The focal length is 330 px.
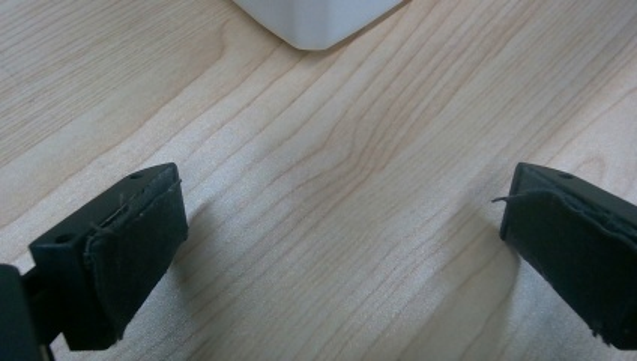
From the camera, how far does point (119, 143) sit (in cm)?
12.2

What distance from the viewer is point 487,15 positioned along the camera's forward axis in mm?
157

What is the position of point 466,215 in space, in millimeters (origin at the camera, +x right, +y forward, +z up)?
(53, 115, -13)

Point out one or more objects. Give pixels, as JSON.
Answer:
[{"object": "tub", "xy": [319, 18]}]

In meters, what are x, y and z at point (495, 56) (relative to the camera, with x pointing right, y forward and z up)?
(0.081, 0.146, 0.056)

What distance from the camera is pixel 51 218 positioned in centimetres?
11.0

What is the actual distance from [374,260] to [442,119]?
0.065 metres

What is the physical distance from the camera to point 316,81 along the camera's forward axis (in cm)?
13.7

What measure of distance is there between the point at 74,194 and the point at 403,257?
0.116 m

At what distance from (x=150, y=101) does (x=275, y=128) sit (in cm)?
5.2

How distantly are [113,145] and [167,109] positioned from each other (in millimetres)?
24

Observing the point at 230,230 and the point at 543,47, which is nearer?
the point at 230,230

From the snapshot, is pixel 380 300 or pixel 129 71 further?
pixel 129 71

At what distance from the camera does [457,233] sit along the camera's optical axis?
0.366ft

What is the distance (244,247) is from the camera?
0.352 ft

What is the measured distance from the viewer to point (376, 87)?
0.137m

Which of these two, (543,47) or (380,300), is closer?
(380,300)

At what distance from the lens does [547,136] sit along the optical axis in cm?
12.9
